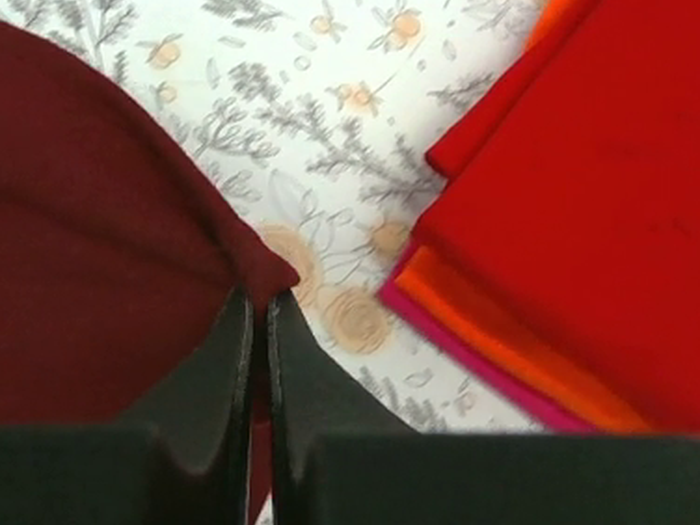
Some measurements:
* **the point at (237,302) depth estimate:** 134 millimetres.
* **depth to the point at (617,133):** 292 millimetres.
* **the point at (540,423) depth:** 318 millimetres.
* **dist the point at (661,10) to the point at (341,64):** 135 millimetres.
